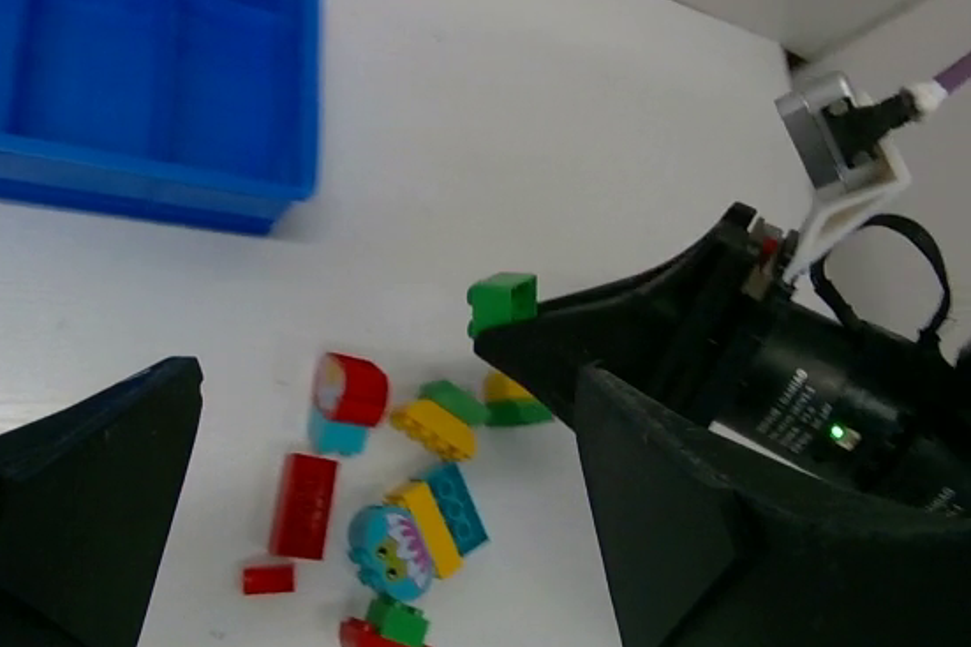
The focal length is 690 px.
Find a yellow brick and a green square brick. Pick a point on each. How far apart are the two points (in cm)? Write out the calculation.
Yellow brick: at (413, 498), depth: about 46.8 cm
Green square brick: at (397, 621), depth: about 44.2 cm
Gap in the image plane: about 7.3 cm
Depth gap = 46.8 - 44.2 = 2.6 cm
Straight-line distance = sqrt(gap in the image plane^2 + depth gap^2) = sqrt(7.3^2 + 2.6^2) = 7.7 cm
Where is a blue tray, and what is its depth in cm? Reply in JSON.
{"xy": [96, 41], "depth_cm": 46.6}
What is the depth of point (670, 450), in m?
0.094
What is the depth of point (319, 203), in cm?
52.2
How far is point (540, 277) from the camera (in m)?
0.607
